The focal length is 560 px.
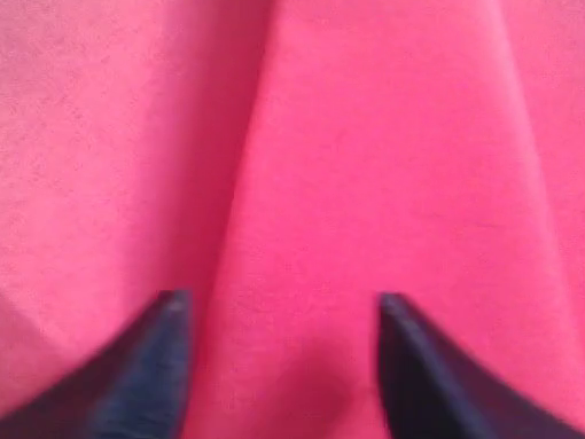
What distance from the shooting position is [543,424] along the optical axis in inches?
2.93

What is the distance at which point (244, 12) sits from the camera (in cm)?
14.0

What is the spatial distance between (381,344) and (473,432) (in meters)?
0.05

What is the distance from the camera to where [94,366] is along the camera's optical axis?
8.5 cm

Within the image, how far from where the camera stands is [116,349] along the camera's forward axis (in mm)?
90

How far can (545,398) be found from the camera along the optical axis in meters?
0.15

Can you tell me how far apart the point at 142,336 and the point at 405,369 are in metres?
0.05

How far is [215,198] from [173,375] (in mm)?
47

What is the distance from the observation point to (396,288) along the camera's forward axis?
14.4 cm

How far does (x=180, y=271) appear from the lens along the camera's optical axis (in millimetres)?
138

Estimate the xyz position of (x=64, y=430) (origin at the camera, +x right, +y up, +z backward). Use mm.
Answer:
(-27, -25, -68)

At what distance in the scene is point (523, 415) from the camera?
3.01 inches

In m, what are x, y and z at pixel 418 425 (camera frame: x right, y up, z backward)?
(0.021, -0.034, -0.097)

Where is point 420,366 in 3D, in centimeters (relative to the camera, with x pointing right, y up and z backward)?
(2.1, -2.4, -9.4)

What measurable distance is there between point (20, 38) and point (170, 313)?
0.252ft

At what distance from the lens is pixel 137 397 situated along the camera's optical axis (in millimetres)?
87

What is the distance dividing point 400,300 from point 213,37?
0.258ft

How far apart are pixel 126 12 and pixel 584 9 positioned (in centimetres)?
12.8
